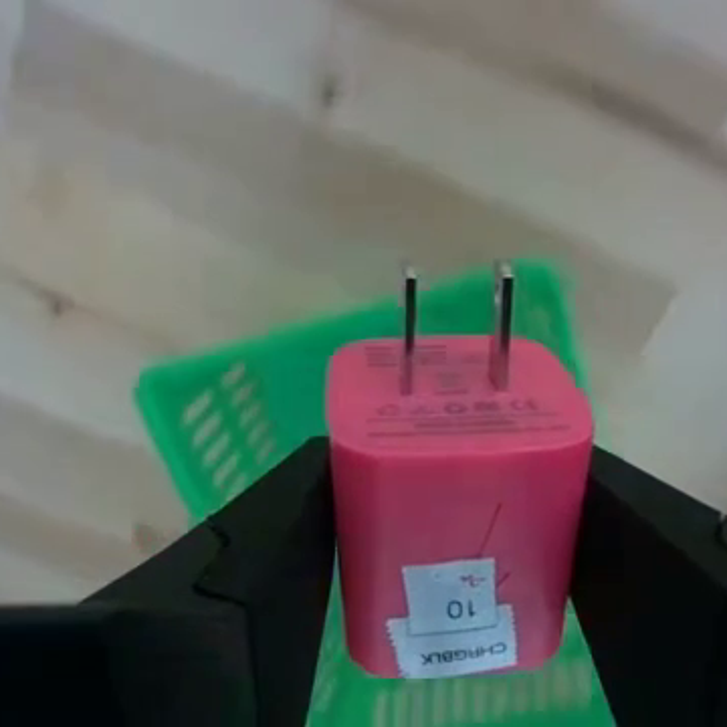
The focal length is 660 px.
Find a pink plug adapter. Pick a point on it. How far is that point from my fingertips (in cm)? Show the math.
Where the fingertips would meet: at (457, 471), depth ~ 10.9 cm
Pink plug adapter: at (459, 412), depth ~ 8.5 cm
Ahead = object depth - fingertip depth = 8.5 - 10.9 = -2.4 cm
Right of the fingertips ~ -0.2 cm
Down from the fingertips ~ -1.2 cm
Distance = sqrt(ahead**2 + right**2 + down**2) = sqrt((-2.4)**2 + (-0.2)**2 + (-1.2)**2) = 2.7 cm
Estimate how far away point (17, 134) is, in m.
0.208
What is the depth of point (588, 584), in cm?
8.9
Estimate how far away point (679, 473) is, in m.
0.231
